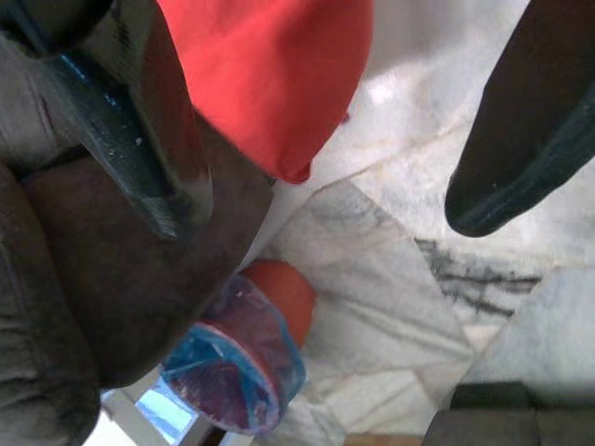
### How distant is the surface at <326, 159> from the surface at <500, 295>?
0.392 m.

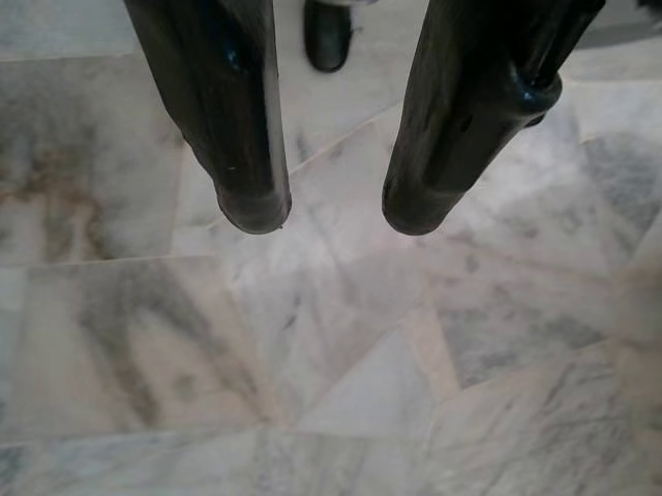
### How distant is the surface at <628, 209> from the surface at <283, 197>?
0.812 m.

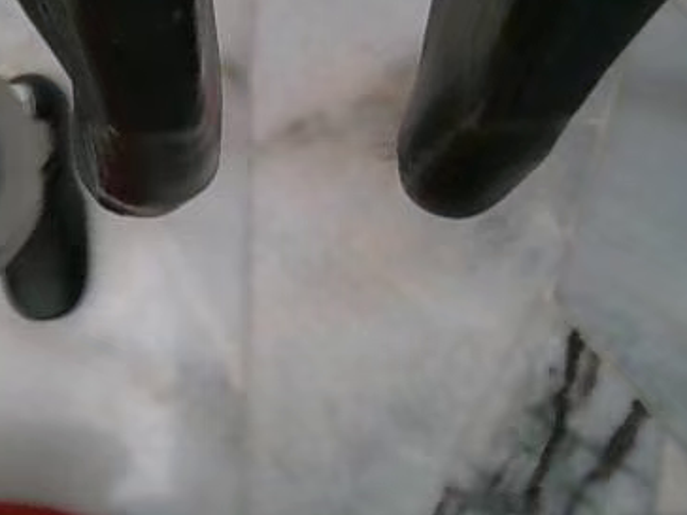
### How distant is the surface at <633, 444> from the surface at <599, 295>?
0.127 m.

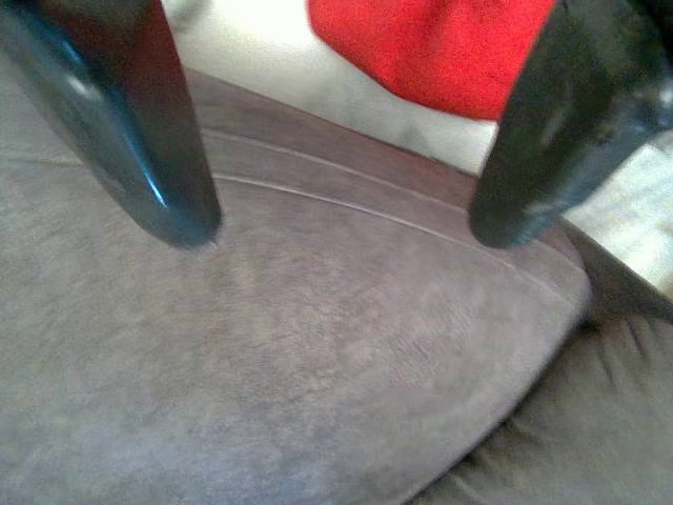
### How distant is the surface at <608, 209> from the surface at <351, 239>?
0.834 m.

